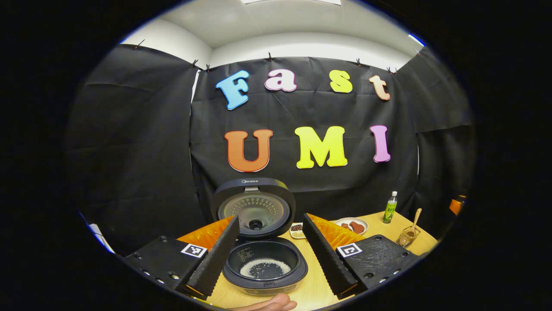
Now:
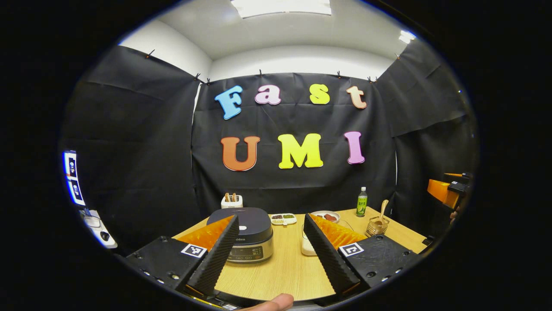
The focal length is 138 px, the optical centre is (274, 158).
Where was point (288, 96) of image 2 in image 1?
[305, 81]
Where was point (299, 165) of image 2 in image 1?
[320, 163]
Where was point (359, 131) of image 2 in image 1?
[385, 126]
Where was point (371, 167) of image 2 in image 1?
[395, 166]
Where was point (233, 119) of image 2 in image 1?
[239, 109]
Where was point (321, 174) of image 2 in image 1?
[345, 174]
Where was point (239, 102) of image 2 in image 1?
[245, 89]
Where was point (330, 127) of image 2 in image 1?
[354, 119]
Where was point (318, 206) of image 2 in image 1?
[340, 211]
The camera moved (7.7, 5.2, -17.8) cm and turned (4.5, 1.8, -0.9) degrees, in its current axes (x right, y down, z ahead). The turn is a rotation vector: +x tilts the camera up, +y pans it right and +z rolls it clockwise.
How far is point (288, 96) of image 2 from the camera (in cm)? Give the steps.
Same point in image 1: (305, 81)
Lens distortion: too large to triangulate
Depth by eye ≈ 102.2 cm
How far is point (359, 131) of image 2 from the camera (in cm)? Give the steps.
Same point in image 1: (385, 126)
Lens distortion: too large to triangulate
Depth by eye ≈ 92.3 cm
